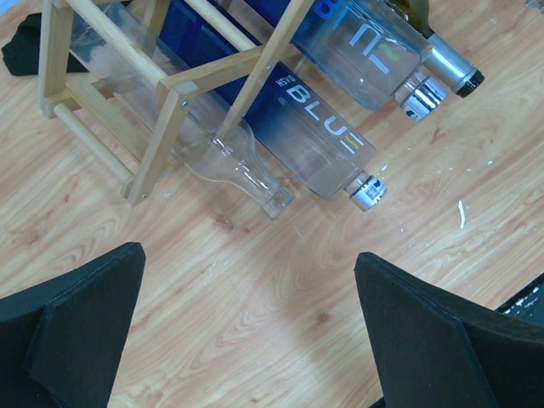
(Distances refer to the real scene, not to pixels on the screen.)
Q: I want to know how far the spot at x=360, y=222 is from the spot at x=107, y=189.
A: It comes to 33 cm.
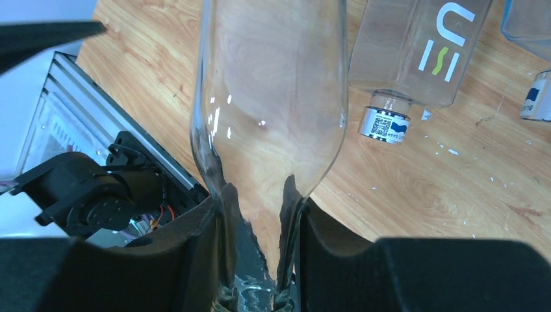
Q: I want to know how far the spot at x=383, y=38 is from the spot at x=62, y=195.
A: It comes to 32 cm.
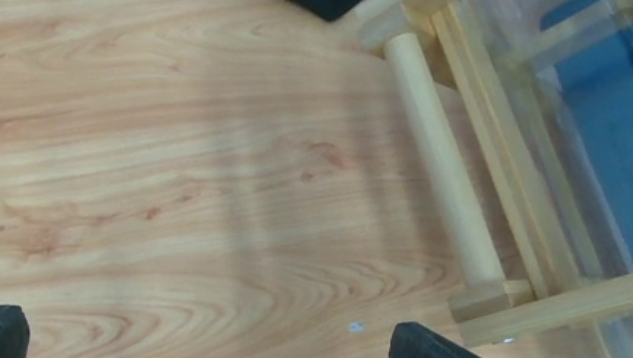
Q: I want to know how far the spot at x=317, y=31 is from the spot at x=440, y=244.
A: It comes to 16 cm.
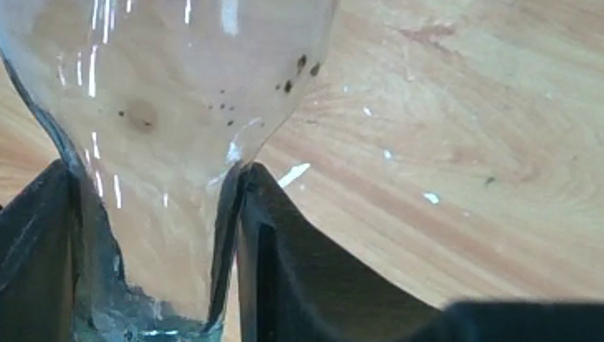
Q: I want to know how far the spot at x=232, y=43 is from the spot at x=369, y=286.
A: It comes to 4 cm.
